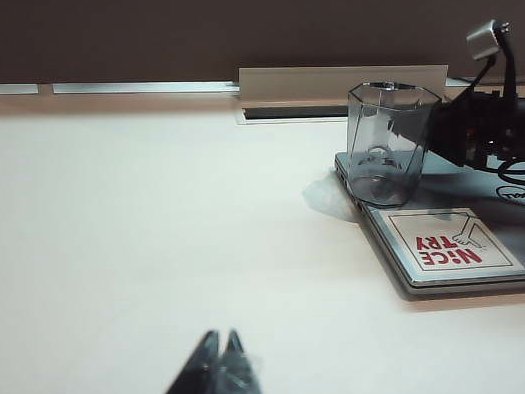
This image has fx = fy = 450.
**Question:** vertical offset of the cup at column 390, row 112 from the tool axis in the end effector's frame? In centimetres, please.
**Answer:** down by 7.7

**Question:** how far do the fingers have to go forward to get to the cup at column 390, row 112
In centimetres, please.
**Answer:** 31.9

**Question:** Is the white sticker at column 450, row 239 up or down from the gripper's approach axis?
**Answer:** down

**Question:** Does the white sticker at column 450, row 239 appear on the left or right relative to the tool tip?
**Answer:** right

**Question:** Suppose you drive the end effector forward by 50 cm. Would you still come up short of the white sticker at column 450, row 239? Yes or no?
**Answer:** no

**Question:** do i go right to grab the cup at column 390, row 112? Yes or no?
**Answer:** yes

